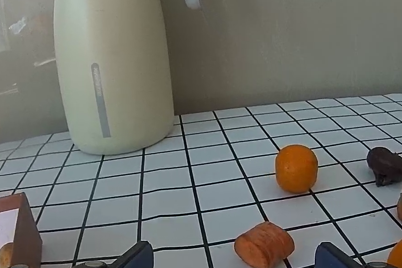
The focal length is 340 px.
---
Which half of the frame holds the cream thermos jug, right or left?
left
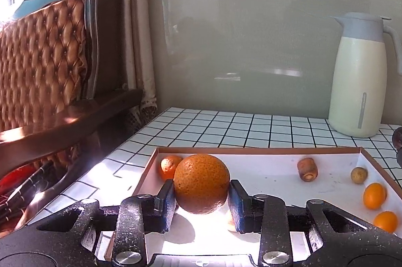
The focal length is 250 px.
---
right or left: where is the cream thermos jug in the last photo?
right
